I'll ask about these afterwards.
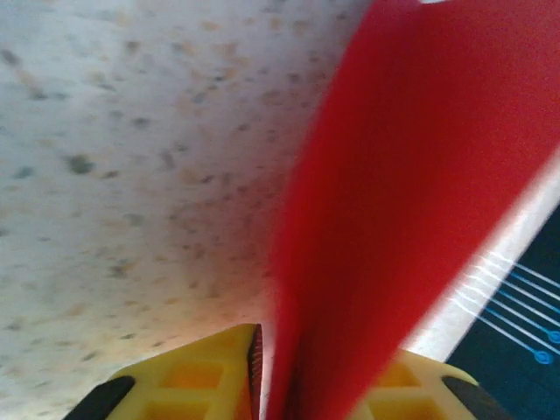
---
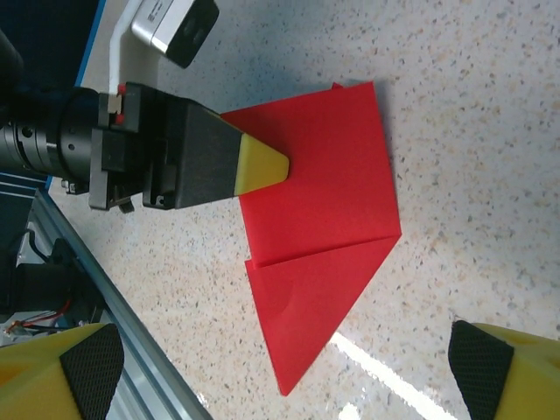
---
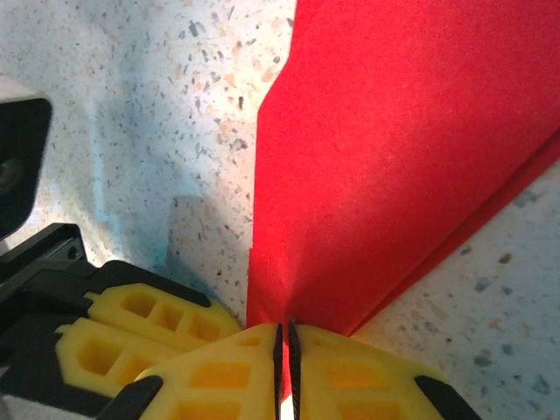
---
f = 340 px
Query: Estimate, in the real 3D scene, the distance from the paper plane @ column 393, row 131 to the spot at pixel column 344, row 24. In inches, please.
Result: 0.9 inches
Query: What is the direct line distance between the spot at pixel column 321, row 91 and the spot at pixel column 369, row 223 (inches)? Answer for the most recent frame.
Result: 1.1 inches
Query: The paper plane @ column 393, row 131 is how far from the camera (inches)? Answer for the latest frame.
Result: 2.5 inches
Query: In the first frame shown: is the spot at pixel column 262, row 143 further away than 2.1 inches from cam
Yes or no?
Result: Yes
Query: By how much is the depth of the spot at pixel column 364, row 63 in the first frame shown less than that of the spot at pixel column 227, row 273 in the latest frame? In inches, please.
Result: 1.4 inches
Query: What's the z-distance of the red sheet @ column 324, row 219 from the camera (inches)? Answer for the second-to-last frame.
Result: 8.5 inches
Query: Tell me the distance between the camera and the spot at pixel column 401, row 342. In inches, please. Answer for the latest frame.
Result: 3.2 inches
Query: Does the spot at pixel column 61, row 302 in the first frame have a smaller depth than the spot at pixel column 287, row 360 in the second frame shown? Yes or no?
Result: Yes
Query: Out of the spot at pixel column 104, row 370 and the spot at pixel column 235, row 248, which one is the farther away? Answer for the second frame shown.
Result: The spot at pixel column 235, row 248
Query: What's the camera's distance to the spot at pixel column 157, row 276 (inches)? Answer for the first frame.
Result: 3.1 inches
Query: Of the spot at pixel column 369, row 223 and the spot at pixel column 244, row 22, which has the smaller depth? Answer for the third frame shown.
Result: The spot at pixel column 369, row 223
